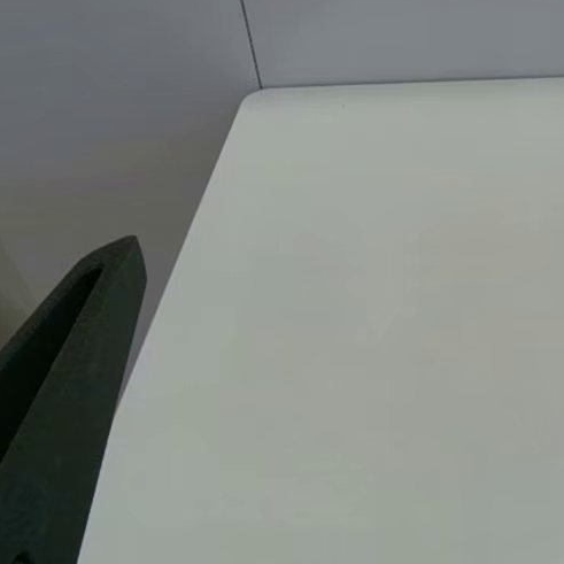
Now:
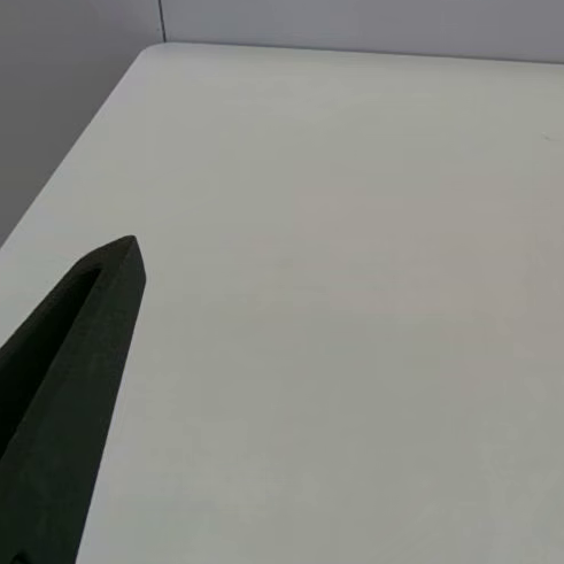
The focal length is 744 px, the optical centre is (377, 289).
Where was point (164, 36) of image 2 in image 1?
[260, 83]
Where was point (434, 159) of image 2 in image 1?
[505, 194]
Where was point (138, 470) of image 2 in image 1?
[285, 501]
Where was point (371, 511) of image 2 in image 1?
[464, 529]
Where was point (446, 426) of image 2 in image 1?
[521, 454]
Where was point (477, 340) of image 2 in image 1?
[546, 374]
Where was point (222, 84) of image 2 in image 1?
[314, 132]
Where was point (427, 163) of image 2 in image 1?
[499, 200]
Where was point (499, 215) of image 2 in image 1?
out of view
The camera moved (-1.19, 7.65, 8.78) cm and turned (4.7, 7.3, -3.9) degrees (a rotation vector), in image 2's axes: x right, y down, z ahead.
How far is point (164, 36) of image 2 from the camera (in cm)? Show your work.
In image 1: (260, 83)
Lens distortion: small
Corrected for the turn = (260, 83) rotated by (-4.7, -7.3, 3.9) degrees = (176, 132)
Disparity in y = 132 - 36 = 96 px
Pixels from centre = 132 - 289 = -157 px
Depth = (focal length * move down - pixels from centre * move ahead) / disparity = (744 * 7.65 - (-157) * 8.78) / 96 = (5691.6 - (-1378.46)) / 96 = 7070.06 / 96 = 73.6 cm
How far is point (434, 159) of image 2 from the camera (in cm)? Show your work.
In image 1: (505, 194)
Lens distortion: small
Corrected for the turn = (505, 194) rotated by (-4.7, -7.3, 3.9) degrees = (412, 262)
Disparity in y = 262 - 159 = 103 px
Pixels from centre = 262 - 289 = -27 px
Depth = (focal length * move down - pixels from centre * move ahead) / disparity = (744 * 7.65 - (-27) * 8.78) / 103 = (5691.6 - (-237.06)) / 103 = 5928.66 / 103 = 57.6 cm
